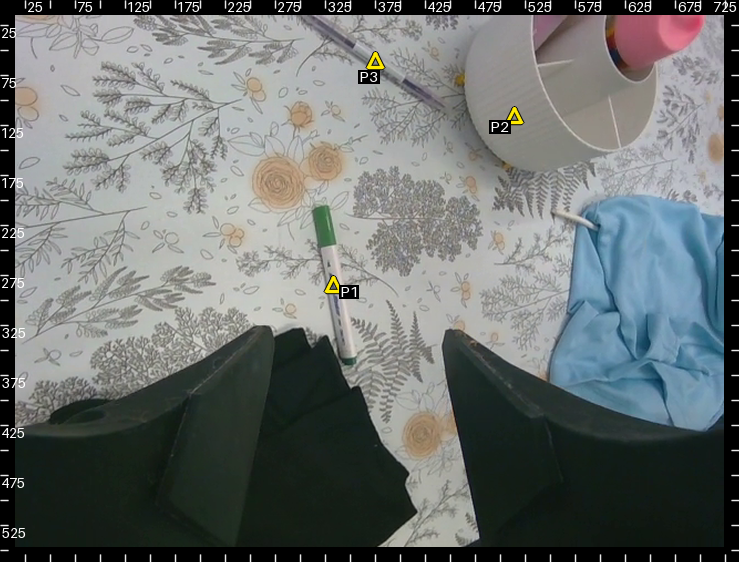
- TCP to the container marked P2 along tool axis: 235mm
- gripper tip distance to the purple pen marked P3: 279mm
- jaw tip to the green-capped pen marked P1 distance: 180mm
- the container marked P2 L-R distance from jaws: right: 119mm
